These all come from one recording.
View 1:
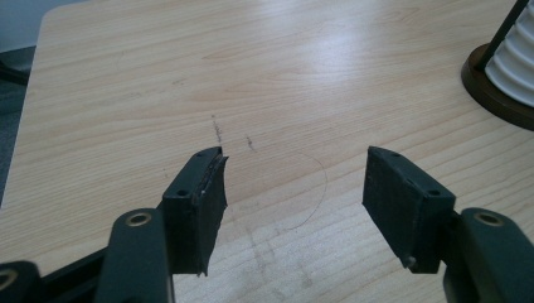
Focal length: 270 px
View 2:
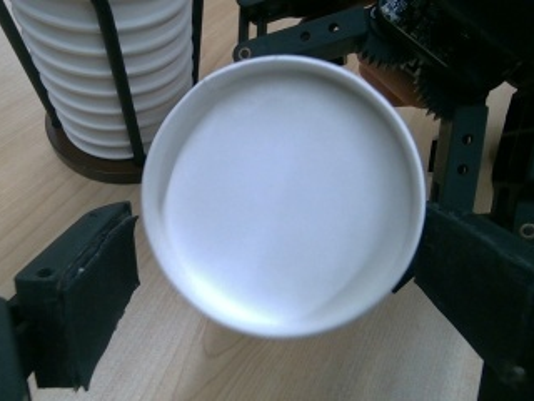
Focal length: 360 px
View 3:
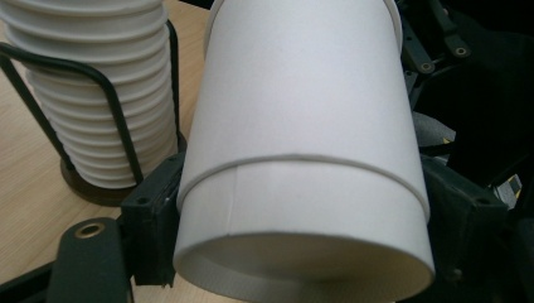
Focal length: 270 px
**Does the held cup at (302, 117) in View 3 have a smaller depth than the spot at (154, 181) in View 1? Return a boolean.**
True

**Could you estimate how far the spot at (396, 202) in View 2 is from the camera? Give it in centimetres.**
8.0

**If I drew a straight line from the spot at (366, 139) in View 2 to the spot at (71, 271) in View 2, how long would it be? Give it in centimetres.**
6.5

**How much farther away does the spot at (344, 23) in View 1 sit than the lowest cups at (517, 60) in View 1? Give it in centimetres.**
10.4

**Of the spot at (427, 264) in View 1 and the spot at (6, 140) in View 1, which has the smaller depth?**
spot at (427, 264) in View 1

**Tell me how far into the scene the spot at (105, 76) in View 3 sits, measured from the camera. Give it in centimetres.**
15.4

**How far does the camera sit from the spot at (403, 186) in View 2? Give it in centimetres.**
7.9

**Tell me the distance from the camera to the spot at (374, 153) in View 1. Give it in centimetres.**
9.8

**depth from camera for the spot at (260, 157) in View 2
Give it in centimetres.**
9.0

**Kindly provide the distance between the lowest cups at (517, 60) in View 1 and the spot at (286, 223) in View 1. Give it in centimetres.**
20.5

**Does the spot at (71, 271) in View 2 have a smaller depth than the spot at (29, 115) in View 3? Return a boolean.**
True

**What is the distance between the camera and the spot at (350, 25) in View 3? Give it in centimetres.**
7.4

